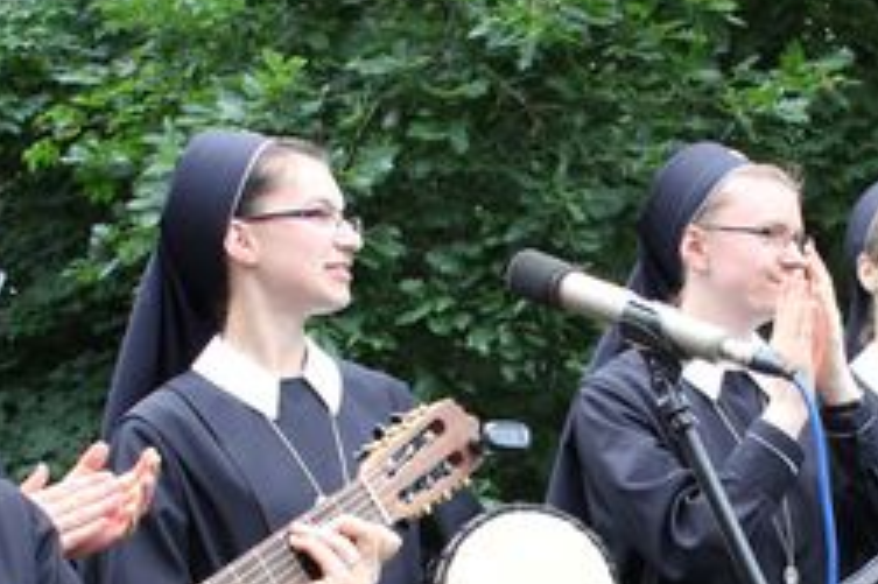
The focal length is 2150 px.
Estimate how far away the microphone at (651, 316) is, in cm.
288.1
